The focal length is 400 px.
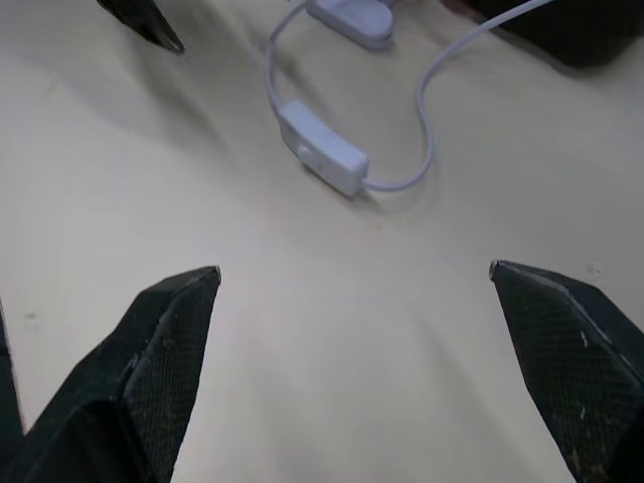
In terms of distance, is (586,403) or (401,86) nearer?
(586,403)

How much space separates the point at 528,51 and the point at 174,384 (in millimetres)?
353

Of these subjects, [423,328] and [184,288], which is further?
[423,328]

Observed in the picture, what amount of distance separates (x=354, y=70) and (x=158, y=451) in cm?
26.4

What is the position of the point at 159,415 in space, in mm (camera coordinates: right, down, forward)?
(-26, 29, 66)

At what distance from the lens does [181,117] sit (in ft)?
0.775

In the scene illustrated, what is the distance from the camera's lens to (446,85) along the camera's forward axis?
0.924ft

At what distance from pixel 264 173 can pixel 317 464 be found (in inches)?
5.85

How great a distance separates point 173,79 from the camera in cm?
24.7

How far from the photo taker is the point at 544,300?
79 millimetres

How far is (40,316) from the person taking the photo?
0.177 metres

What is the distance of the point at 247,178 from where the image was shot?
0.734ft

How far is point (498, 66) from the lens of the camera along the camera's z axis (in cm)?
29.8

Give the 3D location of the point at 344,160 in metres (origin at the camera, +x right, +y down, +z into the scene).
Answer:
(0.015, -0.043, 0.213)

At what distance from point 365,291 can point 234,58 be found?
6.97 inches

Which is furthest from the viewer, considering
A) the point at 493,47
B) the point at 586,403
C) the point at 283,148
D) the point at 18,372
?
the point at 493,47

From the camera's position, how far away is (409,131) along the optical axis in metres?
0.257

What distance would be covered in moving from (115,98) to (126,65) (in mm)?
27

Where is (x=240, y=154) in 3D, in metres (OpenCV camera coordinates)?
(-0.044, -0.050, 0.231)

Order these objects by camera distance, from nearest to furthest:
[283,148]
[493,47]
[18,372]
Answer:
1. [18,372]
2. [283,148]
3. [493,47]

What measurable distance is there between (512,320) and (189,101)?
22.0cm

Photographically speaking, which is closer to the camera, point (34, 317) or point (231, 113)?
point (34, 317)

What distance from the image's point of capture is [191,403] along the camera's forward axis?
3.24 inches
